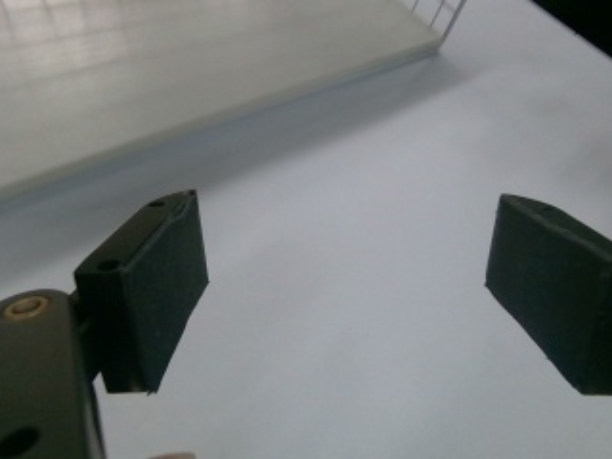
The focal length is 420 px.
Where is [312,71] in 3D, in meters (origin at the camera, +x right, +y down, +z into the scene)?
(0.005, -0.117, 0.305)

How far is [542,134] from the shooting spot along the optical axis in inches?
13.84

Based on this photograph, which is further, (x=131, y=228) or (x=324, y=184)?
(x=324, y=184)

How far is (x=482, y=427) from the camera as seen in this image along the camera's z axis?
20.3 cm

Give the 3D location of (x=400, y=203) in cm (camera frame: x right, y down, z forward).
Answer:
(6.3, -1.7, 27.5)

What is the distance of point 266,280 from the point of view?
0.730ft

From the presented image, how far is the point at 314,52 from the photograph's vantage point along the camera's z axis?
0.318 m

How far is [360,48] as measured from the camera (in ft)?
1.099

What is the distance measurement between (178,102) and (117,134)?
44 mm

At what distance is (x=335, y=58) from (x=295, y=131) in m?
0.077

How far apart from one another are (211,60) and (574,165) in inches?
11.87

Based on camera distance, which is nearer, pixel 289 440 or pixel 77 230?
pixel 289 440

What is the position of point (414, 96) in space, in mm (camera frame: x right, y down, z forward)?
(90, -111, 341)

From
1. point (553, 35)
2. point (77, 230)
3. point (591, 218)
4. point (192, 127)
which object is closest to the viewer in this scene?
point (77, 230)

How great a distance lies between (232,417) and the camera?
0.182 meters

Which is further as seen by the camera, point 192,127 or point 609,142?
point 609,142

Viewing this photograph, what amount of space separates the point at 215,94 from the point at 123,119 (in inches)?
2.33

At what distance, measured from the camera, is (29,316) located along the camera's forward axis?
2.66 inches

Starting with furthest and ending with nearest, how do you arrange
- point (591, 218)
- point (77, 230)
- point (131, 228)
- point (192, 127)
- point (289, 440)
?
point (591, 218) > point (192, 127) > point (77, 230) > point (289, 440) > point (131, 228)

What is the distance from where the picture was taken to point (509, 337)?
235 mm

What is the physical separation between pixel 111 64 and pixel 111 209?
0.337 ft

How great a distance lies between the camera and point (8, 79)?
0.783 ft

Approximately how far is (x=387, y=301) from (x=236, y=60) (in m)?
0.195
